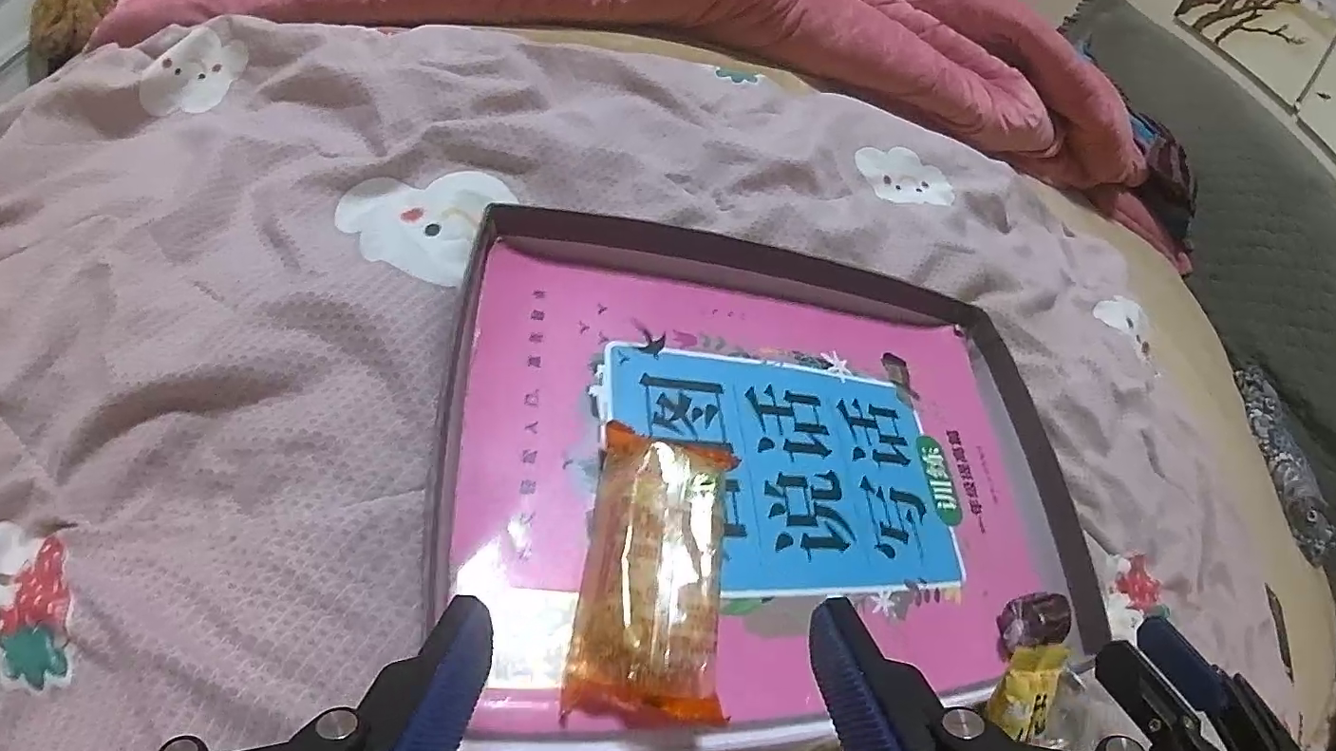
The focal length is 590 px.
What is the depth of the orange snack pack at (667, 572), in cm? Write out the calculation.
True size ~ 4.5 cm
Opposite edges: (583, 569), (719, 575)
Size in pixels = sqrt((719 - 583)**2 + (575 - 569)**2) = 136 px
Distance = focal length * true size / size in pixels = 590 * 4.5 / 136 = 19.5 cm
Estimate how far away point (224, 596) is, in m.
0.15
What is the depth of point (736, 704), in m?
0.19
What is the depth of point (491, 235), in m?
0.25
